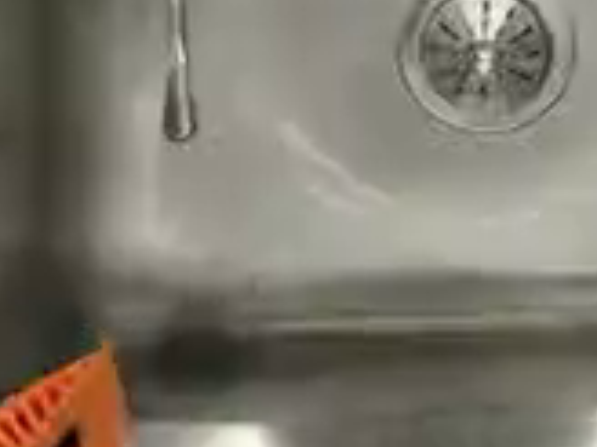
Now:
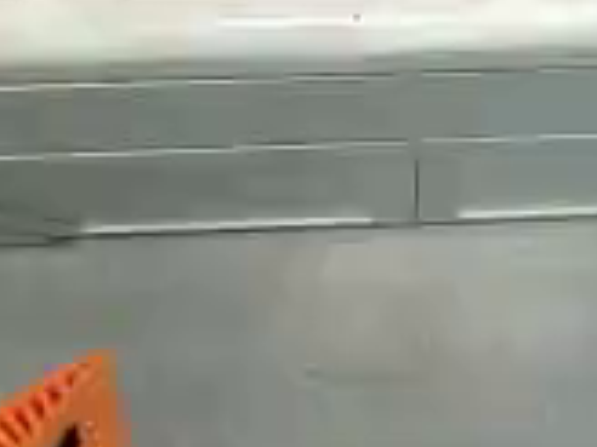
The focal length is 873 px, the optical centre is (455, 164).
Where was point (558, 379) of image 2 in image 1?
out of view
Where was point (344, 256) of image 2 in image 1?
hidden
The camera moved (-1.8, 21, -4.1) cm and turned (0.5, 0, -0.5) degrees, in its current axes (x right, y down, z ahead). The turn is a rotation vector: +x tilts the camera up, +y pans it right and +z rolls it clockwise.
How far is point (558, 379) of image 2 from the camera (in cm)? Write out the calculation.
Match in image 1: out of view, so can't triangulate
Depth ≈ 118.5 cm
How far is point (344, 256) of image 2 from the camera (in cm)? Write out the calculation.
Match in image 1: hidden, so can't triangulate
Depth ≈ 119.2 cm
